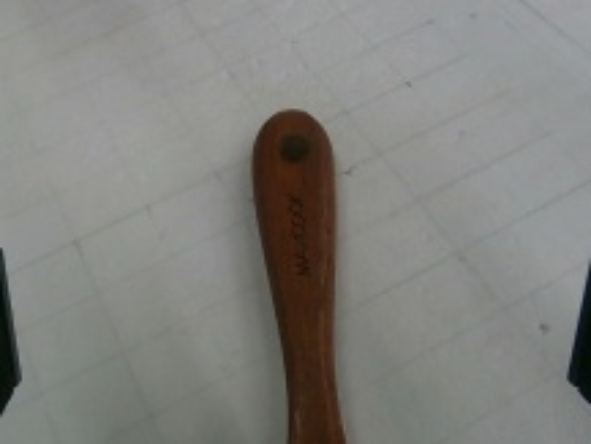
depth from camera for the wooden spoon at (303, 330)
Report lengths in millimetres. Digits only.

146

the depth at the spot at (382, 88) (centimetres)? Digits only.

20.1

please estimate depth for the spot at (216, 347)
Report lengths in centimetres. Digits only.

15.6

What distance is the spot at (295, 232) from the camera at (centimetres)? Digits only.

15.9

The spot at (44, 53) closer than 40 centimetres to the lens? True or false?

True.

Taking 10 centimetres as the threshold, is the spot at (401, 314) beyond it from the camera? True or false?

True.

